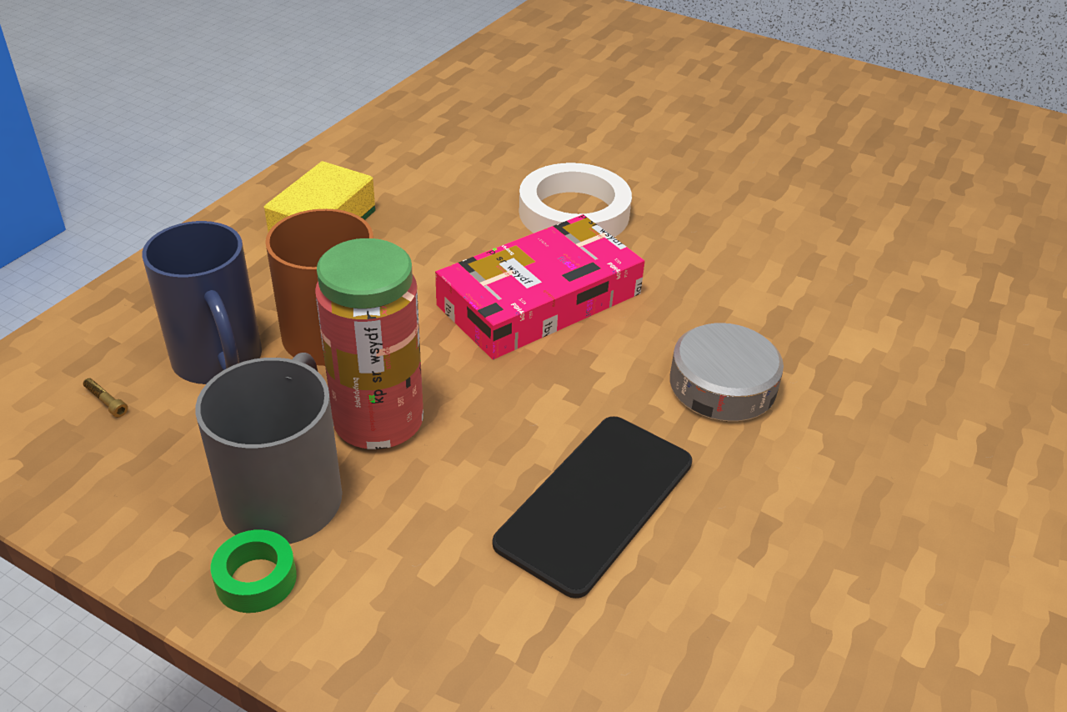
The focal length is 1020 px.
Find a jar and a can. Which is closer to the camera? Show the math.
Jar: at (371, 342), depth ≈ 67.5 cm
Can: at (726, 372), depth ≈ 77.5 cm
Compare the depths: 67.5 < 77.5
Closer to the camera: jar
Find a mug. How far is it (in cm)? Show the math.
Position in the image: (202, 298)
Opposite edges: (157, 313), (250, 288)
Size in pixels = √((250 − 157)² + (313 − 288)²) = 96 px
Real size ≈ 7.0 cm
Depth = focal length × real size ÷ size in pixels = 1020 × 7.0 ÷ 96 = 74.4 cm
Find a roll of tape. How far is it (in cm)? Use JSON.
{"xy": [574, 183], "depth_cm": 101.7}
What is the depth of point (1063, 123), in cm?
117.2
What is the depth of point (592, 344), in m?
0.848
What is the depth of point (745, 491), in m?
0.732
